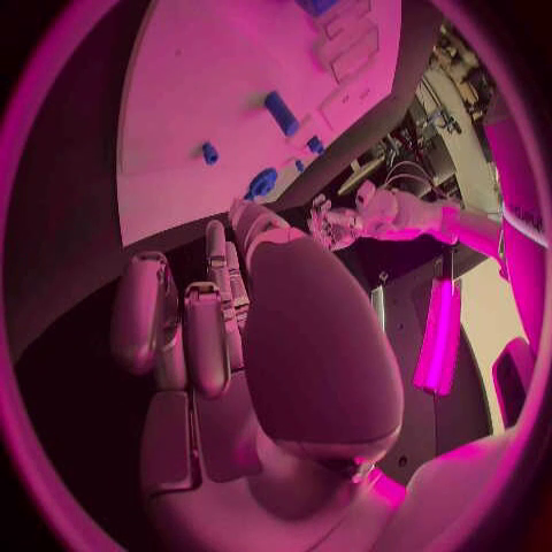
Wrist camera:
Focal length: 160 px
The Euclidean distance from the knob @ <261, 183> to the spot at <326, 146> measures 187 mm.
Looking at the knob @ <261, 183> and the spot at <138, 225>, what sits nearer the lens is the spot at <138, 225>.
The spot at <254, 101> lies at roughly 112 mm from the camera.
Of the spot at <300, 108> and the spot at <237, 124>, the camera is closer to the spot at <237, 124>.
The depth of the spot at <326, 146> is 307 mm.
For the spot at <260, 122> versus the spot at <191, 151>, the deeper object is the spot at <260, 122>.
